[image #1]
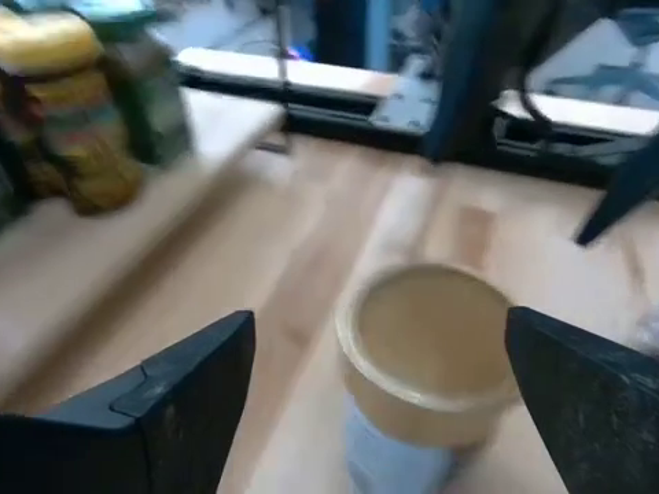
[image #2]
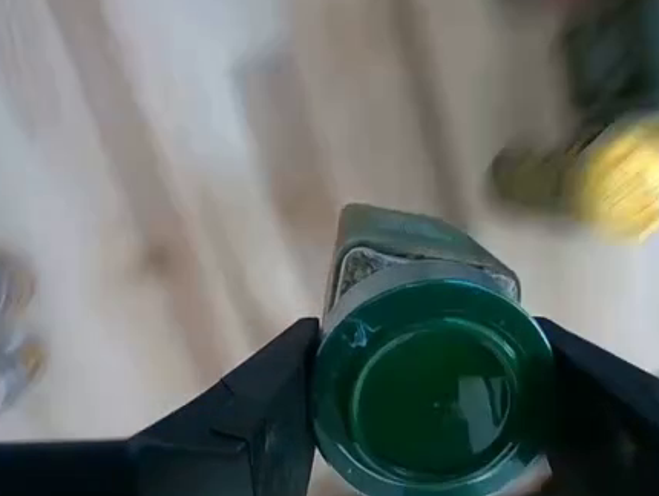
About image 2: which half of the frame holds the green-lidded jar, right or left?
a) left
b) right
b
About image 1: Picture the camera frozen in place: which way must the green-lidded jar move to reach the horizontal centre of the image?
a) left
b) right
b
